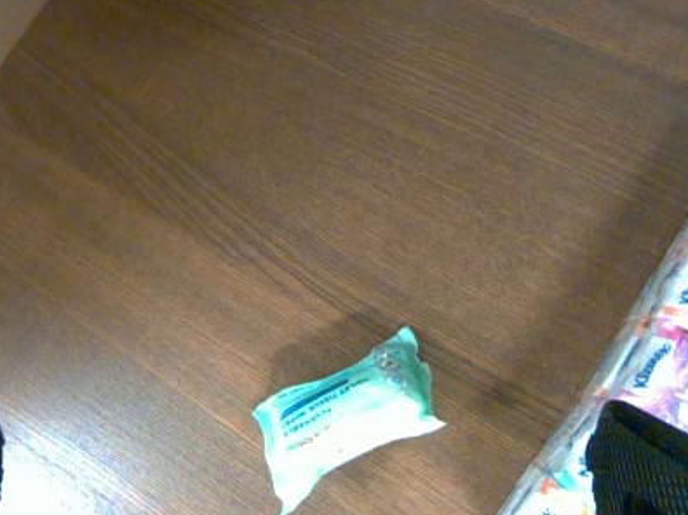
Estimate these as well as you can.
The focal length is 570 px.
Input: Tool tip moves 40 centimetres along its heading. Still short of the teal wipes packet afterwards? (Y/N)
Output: N
